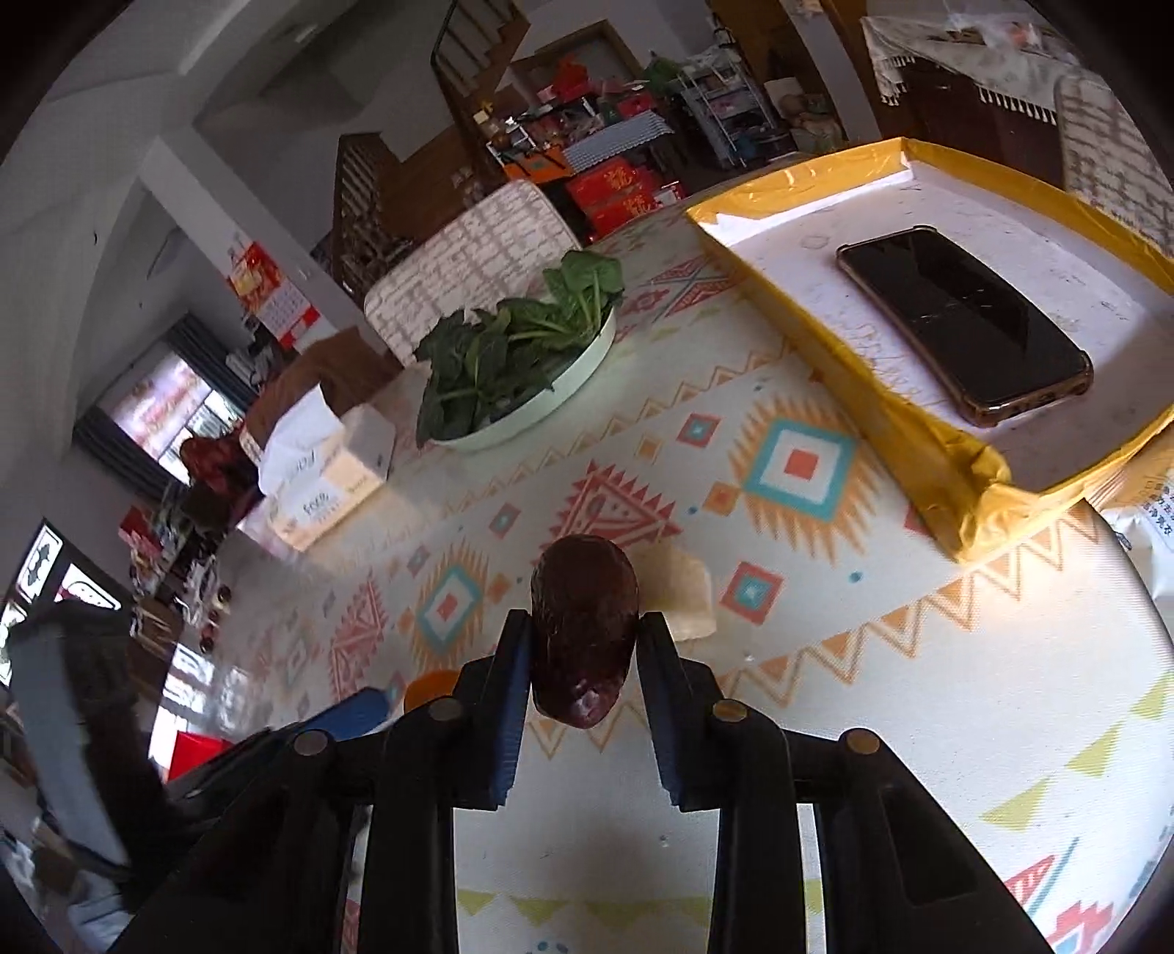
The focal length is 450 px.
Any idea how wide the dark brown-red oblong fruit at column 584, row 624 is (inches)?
About 1.0in
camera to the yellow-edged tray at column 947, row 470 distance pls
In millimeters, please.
About 91mm
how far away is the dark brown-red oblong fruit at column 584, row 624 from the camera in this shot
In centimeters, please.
About 10.8cm
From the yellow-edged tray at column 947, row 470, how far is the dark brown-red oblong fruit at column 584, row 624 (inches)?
About 4.2in
